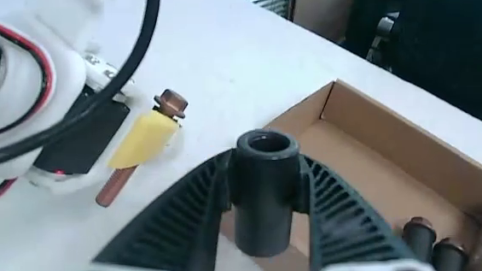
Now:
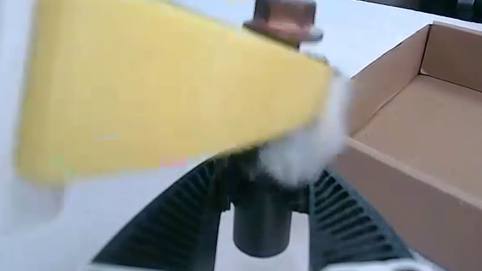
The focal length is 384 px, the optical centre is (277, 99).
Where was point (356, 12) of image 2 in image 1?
[284, 34]
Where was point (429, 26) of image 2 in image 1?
[332, 83]
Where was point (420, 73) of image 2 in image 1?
[320, 118]
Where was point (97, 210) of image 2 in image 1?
[18, 218]
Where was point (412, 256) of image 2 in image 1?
on the gripper
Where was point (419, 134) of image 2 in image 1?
hidden
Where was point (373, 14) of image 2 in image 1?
[298, 40]
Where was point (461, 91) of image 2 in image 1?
[347, 140]
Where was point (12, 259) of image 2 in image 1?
out of view
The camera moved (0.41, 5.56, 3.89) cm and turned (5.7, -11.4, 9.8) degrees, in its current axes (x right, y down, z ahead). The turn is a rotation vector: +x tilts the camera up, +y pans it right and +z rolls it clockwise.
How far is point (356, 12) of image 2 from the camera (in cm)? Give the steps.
In image 1: (284, 34)
Lens distortion: small
Corrected for the turn = (284, 34) rotated by (-5.7, 11.4, -9.8) degrees = (353, 65)
Shift in y = 65 - 12 = 53 px
Pixels from centre = 65 - 99 = -34 px
Depth = (focal length * move down - pixels from centre * move ahead) / shift = (384 * 5.56 - (-34) * 3.89) / 53 = (2135.04 - (-132.26)) / 53 = 2267.3 / 53 = 42.8 cm
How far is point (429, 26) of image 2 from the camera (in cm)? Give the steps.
In image 1: (332, 83)
Lens distortion: small
Corrected for the turn = (332, 83) rotated by (-5.7, 11.4, -9.8) degrees = (413, 105)
Shift in y = 105 - 26 = 79 px
Pixels from centre = 105 - 99 = 6 px
Depth = (focal length * move down - pixels from centre * move ahead) / shift = (384 * 5.56 - 6 * 3.89) / 79 = (2135.04 - 23.34) / 79 = 2111.7 / 79 = 26.7 cm
